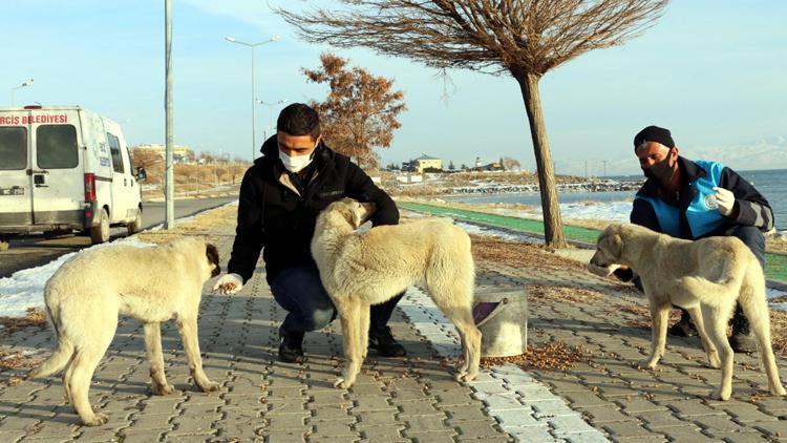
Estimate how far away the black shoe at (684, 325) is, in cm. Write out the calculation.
Opposite edges: (668, 330), (697, 330)
True size across the line of sight: about 26.8 cm
Apparent size = 697 - 668 = 29 px
Focal length: about 730 px
Distance = focal length * true size / apparent size = 730 * 26.8 / 29 = 674.6 cm
